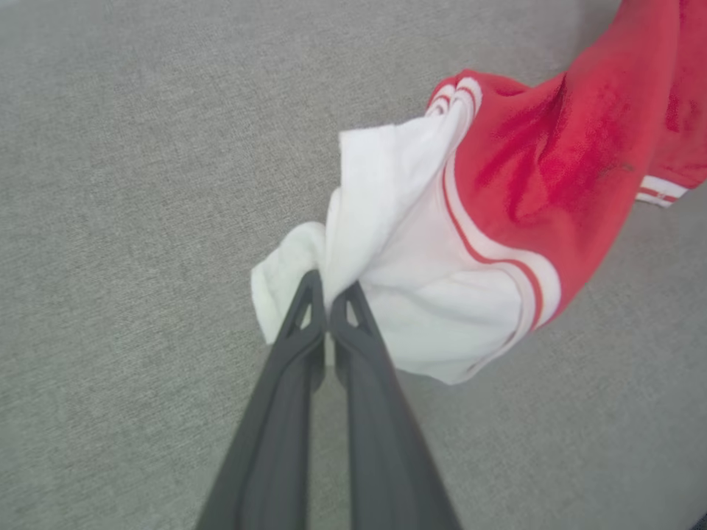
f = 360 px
Let me know the depth of the spot at pixel <660, 503>. I need it in inches. Approx. 7.3 inches
Seen from the camera, which is farther off, the spot at pixel <202, 403> or the spot at pixel <669, 154>? The spot at pixel <669, 154>
The spot at pixel <328, 404> vs the spot at pixel <152, 101>: is the first one nearer the camera? Reply YES or NO. YES
The spot at pixel <561, 438> is how far from the camera, in inches? Approx. 7.1 inches
distance camera the spot at pixel <144, 312>
I need it in inches. Approx. 6.6 inches
